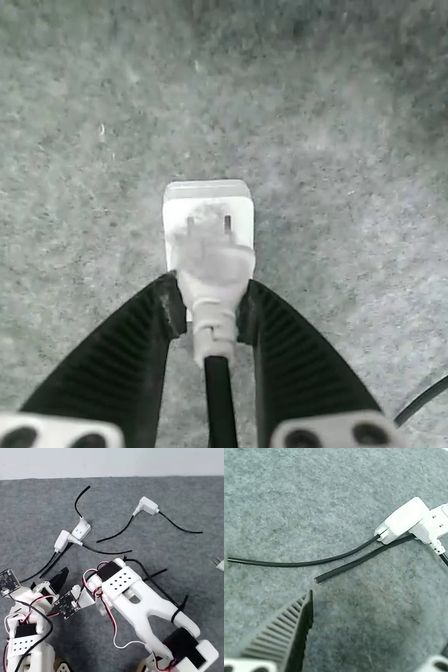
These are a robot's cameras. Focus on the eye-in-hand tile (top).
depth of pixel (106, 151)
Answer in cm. 14.4cm
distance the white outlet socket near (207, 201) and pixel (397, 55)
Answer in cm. 7.7cm
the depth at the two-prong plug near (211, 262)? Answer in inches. 4.9in
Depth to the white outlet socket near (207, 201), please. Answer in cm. 13.4cm
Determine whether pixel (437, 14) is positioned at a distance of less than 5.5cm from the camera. No
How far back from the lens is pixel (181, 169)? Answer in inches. 5.8in
